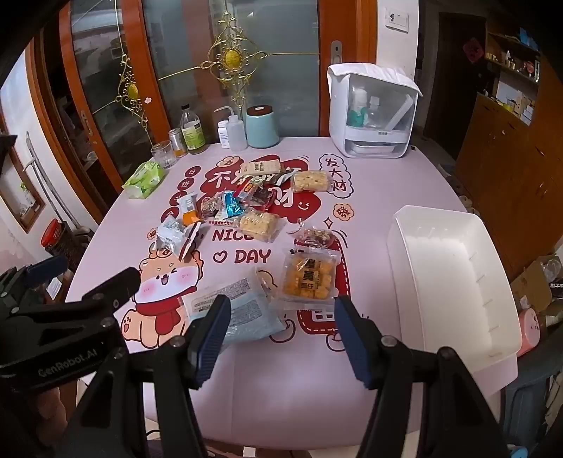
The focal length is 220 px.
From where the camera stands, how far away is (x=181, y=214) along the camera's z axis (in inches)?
20.10

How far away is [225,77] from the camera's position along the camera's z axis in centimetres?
57.7

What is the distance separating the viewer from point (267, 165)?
0.59 meters

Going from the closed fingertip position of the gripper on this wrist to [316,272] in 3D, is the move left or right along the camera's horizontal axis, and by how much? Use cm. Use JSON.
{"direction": "right", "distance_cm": 5.3}

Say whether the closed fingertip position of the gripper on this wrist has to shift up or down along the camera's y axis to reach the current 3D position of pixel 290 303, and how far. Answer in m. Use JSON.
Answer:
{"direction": "down", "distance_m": 0.058}

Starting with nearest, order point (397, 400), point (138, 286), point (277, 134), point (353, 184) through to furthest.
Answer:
point (397, 400) → point (138, 286) → point (353, 184) → point (277, 134)

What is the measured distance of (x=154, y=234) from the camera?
18.63 inches

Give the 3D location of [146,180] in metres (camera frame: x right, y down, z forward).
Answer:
(-0.443, -0.202, 0.583)

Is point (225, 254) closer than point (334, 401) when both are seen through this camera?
No

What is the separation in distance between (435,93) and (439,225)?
3153 mm

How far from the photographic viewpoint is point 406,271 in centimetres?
29.8

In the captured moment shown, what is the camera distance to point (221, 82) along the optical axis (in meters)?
0.59

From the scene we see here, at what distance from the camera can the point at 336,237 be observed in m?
0.43

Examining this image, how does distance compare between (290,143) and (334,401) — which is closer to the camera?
(334,401)

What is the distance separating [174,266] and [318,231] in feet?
1.00

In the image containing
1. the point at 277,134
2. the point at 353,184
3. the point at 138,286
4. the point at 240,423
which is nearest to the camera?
the point at 138,286

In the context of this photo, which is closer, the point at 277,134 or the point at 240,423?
the point at 240,423

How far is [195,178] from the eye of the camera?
2.008ft

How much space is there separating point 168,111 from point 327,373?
970mm

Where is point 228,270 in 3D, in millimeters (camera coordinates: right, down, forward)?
(-102, 55, 400)

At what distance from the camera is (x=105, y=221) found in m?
0.53

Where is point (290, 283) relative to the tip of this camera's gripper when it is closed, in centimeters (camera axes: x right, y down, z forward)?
(1.2, 2.8, 20.8)

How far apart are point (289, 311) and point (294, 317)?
0.046 ft

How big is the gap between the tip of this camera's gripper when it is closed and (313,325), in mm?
227

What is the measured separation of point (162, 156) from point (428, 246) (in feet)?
2.82

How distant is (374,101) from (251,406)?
759mm

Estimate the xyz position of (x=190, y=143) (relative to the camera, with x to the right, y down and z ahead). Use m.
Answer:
(-0.337, -0.358, 0.680)
